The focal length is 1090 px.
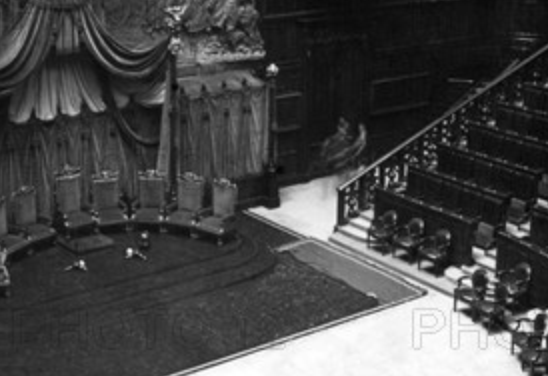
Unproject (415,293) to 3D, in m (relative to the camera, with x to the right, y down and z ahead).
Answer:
(2.70, 2.02, 21.16)

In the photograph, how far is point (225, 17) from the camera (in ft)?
82.1

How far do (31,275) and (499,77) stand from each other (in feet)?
42.4

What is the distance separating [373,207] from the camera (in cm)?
2486

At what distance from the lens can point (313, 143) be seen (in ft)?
90.3

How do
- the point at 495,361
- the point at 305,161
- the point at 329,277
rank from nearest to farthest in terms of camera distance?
the point at 495,361
the point at 329,277
the point at 305,161

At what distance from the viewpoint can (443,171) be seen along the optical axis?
24.6 meters

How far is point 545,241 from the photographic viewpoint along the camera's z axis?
21.1m

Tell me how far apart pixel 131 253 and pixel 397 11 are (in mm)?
10281

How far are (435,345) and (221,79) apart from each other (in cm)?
906

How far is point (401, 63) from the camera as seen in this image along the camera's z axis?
2864 cm

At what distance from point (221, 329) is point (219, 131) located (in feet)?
23.2

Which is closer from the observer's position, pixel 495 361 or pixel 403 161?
pixel 495 361

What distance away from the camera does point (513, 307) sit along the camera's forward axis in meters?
20.0

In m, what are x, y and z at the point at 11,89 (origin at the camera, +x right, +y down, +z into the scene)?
(-5.24, -1.98, 21.66)

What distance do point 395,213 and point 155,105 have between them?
19.0ft

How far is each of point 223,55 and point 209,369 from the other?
31.3 ft

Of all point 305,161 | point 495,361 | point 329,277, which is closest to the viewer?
point 495,361

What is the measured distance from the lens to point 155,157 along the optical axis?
2477 centimetres

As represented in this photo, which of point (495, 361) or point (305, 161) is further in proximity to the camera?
point (305, 161)

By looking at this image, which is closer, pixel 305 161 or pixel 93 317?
pixel 93 317

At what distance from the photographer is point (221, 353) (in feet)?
60.7

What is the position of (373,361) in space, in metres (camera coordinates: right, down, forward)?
(1.66, 2.90, 18.38)
